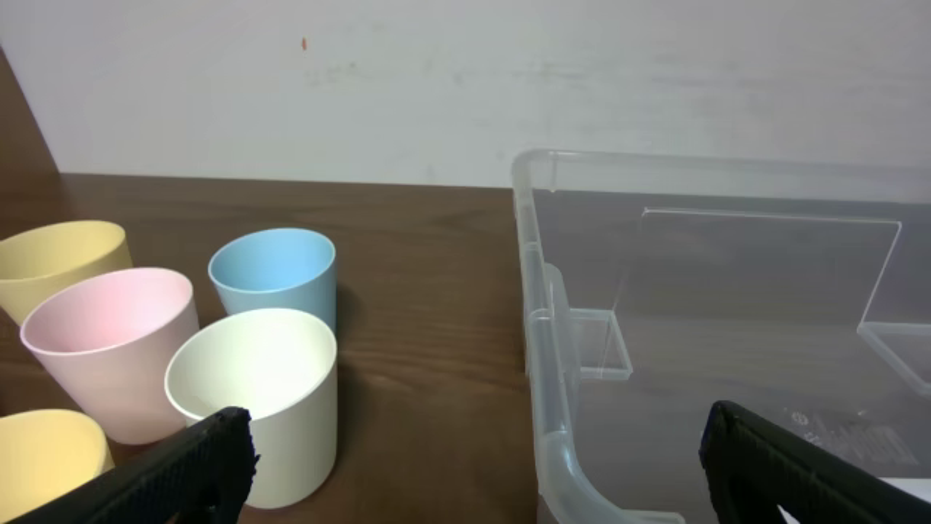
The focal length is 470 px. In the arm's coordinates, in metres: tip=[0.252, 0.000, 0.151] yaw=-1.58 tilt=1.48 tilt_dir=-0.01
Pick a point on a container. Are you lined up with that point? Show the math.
Container: at (725, 274)
Where the gripper would land, going straight down: below the image
Offset right in the image ~ 0.206 m
Offset up in the image ~ 0.247 m
Image right, in the arm's axes = (cos(yaw), sin(yaw)) = (cos(-1.58), sin(-1.58)) = (-0.009, -1.000)
Image up, in the arm's axes = (-sin(yaw), cos(yaw)) = (1.000, -0.009)
Move = offset right * image right + offset up * image up = 0.206 * (-0.009, -1.000) + 0.247 * (1.000, -0.009) = (0.245, -0.208) m
Goal = tip + move = (0.252, 0.000) + (0.245, -0.208) = (0.497, -0.208) m
Length of the move = sqrt(0.245**2 + (-0.208)**2) = 0.321 m
Lined up (within 0.02 m)? 0.321 >= 0.02, so no
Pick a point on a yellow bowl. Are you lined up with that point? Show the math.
Yellow bowl: at (53, 441)
Where the gripper would land, going straight down: below the image
Offset right in the image ~ -0.173 m
Offset up in the image ~ 0.065 m
Image right, in the arm's axes = (cos(yaw), sin(yaw)) = (cos(-1.58), sin(-1.58)) = (-0.009, -1.000)
Image up, in the arm's axes = (-sin(yaw), cos(yaw)) = (1.000, -0.009)
Move = offset right * image right + offset up * image up = -0.173 * (-0.009, -1.000) + 0.065 * (1.000, -0.009) = (0.067, 0.172) m
Goal = tip + move = (0.252, 0.000) + (0.067, 0.172) = (0.319, 0.172) m
Length of the move = sqrt(0.067**2 + 0.172**2) = 0.185 m
Lined up (within 0.02 m)? 0.185 >= 0.02, so no
